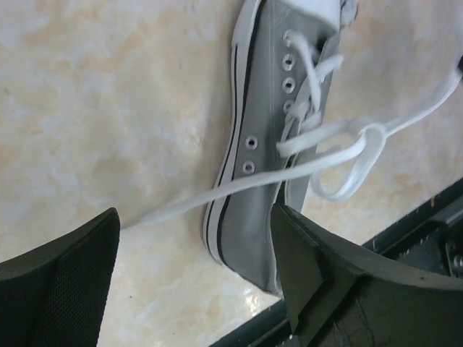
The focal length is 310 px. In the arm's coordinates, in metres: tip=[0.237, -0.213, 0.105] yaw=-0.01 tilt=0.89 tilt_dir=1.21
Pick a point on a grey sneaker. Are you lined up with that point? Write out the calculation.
Grey sneaker: pixel (286, 30)
Where the gripper would land if lowered vertically: (150, 193)
Offset right in the picture ≈ 0.085 m
Offset up in the picture ≈ 0.115 m
Picture right, in the arm's axes = (cos(yaw), sin(yaw)) = (cos(-0.01), sin(-0.01)) = (1.000, -0.010)
Picture up, in the arm's axes = (-sin(yaw), cos(yaw)) = (0.010, 1.000)
Move = offset right * picture right + offset up * picture up = 0.085 * (1.000, -0.010) + 0.115 * (0.010, 1.000) = (0.086, 0.114) m
Target = tip + move = (0.237, -0.213) + (0.086, 0.114) = (0.323, -0.099) m
Distance to move = sqrt(0.086^2 + 0.114^2) = 0.143 m
Lined up (within 0.02 m)? 0.143 >= 0.02, so no
